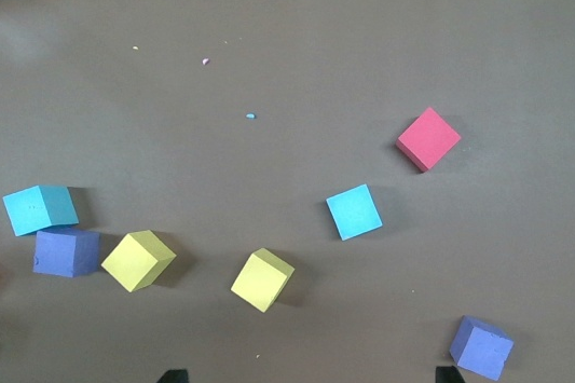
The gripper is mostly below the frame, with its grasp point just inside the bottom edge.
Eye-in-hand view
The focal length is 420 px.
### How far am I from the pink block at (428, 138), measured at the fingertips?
439 millimeters

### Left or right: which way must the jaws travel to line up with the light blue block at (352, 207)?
right

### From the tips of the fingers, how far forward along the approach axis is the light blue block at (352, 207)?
405 millimeters

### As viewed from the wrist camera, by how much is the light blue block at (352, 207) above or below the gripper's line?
up 31 millimeters

